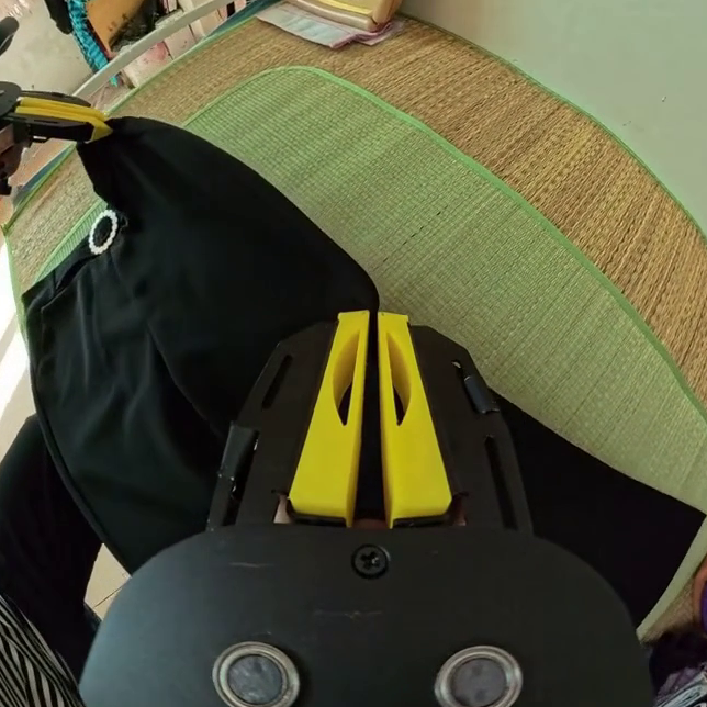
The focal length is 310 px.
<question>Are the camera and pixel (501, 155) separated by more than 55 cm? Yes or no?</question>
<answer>no</answer>
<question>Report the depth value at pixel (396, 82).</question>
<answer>36.1 cm</answer>
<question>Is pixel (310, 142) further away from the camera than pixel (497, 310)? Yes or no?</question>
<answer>yes</answer>
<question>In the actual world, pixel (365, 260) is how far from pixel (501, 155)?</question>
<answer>24.7 cm</answer>
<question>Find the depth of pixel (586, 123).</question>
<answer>31.8 cm</answer>
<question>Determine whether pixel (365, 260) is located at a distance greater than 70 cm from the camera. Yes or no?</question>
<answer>no</answer>
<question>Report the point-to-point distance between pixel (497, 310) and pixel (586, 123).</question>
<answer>39.2 cm</answer>
